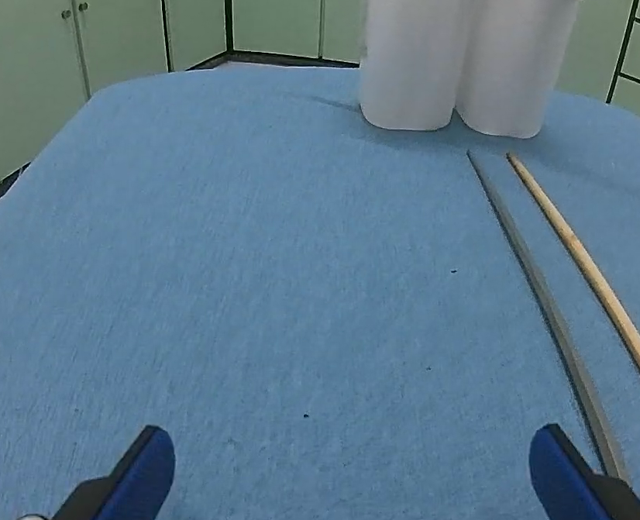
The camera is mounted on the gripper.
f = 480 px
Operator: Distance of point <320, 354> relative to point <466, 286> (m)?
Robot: 0.076 m.
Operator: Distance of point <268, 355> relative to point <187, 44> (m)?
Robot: 1.974 m.
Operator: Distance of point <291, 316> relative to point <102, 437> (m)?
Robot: 0.088 m.
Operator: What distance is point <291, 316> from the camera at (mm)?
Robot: 191 mm.
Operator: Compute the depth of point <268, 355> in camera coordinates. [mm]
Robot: 175 mm.
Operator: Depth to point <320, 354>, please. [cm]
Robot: 17.6 cm.
